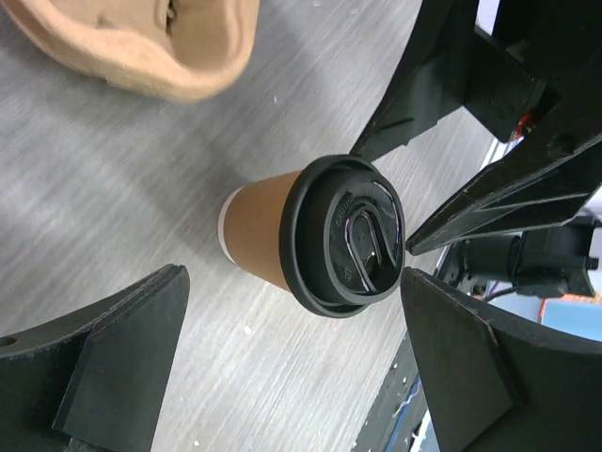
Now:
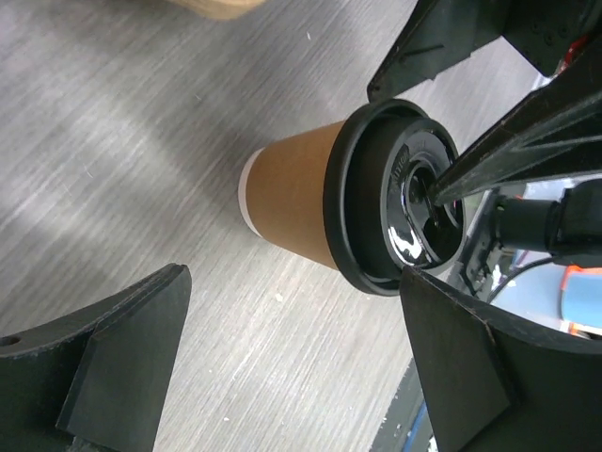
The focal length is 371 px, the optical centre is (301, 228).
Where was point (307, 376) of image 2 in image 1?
[275, 403]
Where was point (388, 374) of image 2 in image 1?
[357, 401]
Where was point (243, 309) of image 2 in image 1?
[213, 341]
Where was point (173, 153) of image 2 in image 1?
[150, 207]
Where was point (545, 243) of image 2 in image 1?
[507, 274]
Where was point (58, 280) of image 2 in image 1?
[46, 319]
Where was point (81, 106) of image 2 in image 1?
[70, 172]
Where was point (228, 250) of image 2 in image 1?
[199, 289]
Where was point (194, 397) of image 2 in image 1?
[166, 423]
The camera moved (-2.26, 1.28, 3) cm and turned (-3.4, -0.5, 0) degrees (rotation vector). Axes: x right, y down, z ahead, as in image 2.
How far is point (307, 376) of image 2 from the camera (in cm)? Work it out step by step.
Same point in image 1: (275, 403)
Lens distortion: small
With the camera's turn undone = (275, 403) rotated by (3.4, 0.5, 0) degrees = (279, 377)
Shift in x = 279 - 307 = -28 px
Pixels from centre = 279 - 301 = -22 px
Depth = (focal length * move right - pixels from centre * move ahead) / shift = (371 * (-2.26) - (-22) * 3) / (-28) = (-838.46 - (-66)) / (-28) = -772.46 / (-28) = 27.6 cm
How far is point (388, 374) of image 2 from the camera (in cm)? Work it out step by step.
Same point in image 1: (357, 401)
Lens distortion: small
With the camera's turn undone = (357, 401) rotated by (3.4, 0.5, 0) degrees = (359, 375)
Shift in x = 359 - 388 = -29 px
Pixels from centre = 359 - 301 = 58 px
Depth = (focal length * move right - pixels from centre * move ahead) / shift = (371 * (-2.26) - 58 * 3) / (-29) = (-838.46 - 174) / (-29) = -1012.46 / (-29) = 34.9 cm
